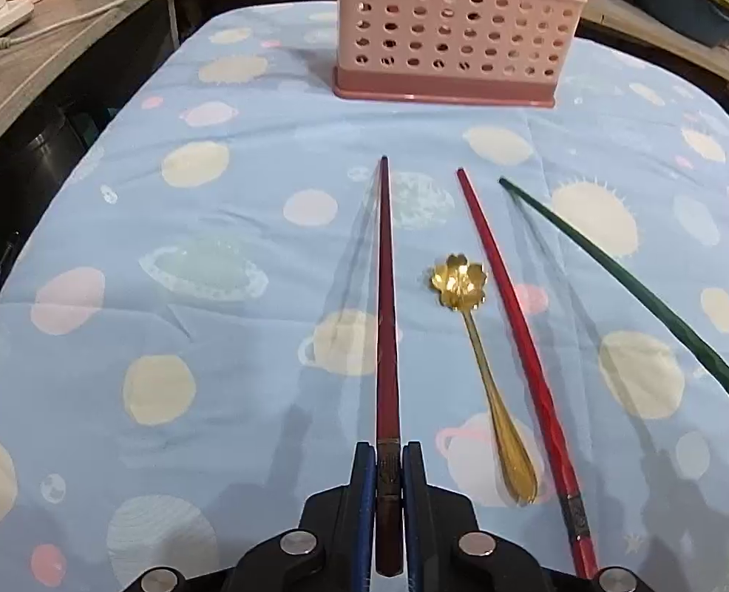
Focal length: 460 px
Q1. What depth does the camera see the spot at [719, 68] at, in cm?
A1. 51.3 cm

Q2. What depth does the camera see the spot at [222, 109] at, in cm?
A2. 31.3 cm

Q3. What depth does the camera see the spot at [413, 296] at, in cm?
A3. 21.8 cm

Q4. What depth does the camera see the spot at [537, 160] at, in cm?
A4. 29.0 cm

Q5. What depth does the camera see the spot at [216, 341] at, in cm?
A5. 19.9 cm

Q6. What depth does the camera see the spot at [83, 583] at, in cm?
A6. 13.0 cm

